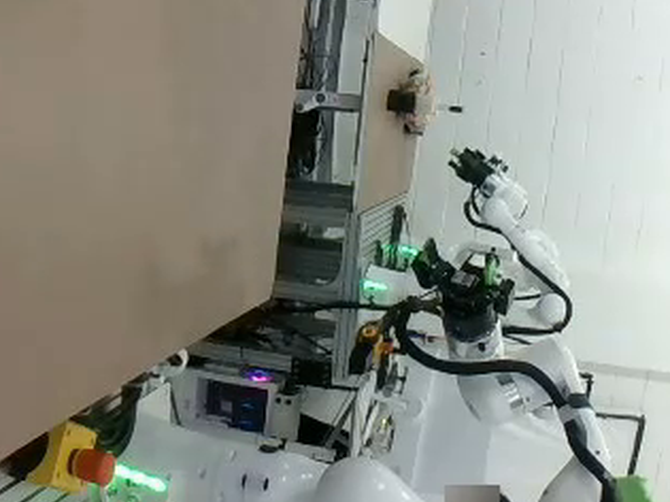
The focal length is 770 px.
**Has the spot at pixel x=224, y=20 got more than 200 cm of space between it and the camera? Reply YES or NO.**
NO.

